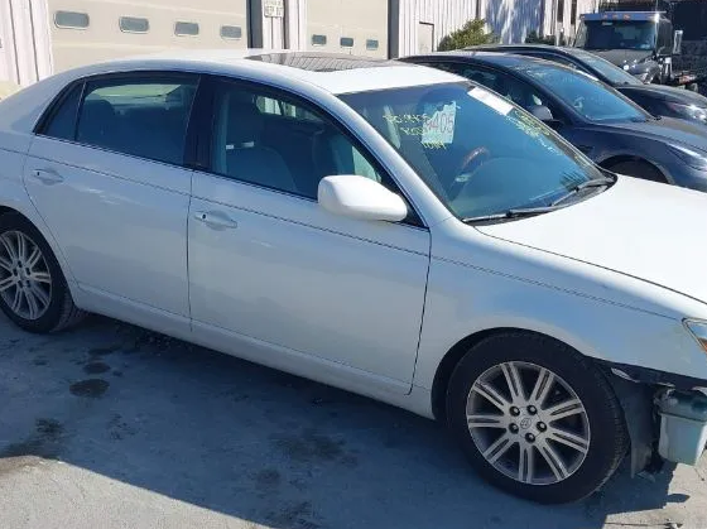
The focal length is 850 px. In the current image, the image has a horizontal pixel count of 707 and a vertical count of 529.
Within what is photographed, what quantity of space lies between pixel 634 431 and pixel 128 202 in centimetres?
263

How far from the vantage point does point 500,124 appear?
14.4ft

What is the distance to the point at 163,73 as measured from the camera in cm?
441

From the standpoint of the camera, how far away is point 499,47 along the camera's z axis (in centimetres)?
1109

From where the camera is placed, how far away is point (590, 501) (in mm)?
3410

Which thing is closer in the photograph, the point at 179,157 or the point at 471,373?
the point at 471,373

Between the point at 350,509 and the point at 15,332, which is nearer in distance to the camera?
the point at 350,509

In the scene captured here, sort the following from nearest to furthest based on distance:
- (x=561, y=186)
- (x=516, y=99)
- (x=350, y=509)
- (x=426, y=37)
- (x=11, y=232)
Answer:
(x=350, y=509) → (x=561, y=186) → (x=11, y=232) → (x=516, y=99) → (x=426, y=37)

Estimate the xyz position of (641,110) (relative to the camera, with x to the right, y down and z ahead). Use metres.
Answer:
(2.76, -1.47, 8.09)

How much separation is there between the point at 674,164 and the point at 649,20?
39.4ft

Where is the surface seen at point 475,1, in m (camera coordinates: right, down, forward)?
(3.12, -6.69, 21.92)

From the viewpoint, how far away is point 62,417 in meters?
4.09

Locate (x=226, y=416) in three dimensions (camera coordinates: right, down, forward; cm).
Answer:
(-61, 74, 410)

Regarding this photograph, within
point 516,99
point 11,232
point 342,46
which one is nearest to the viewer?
point 11,232

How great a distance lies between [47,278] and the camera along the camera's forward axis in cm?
485

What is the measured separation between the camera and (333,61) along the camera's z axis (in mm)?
4574

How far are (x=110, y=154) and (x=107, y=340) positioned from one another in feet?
3.86

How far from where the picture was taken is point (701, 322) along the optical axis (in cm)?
297

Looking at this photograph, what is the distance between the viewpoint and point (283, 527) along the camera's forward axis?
10.6 feet

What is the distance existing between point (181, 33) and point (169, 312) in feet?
29.0

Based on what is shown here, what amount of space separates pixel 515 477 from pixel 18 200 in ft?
10.1

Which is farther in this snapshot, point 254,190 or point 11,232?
point 11,232

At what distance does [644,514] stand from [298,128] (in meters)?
2.25
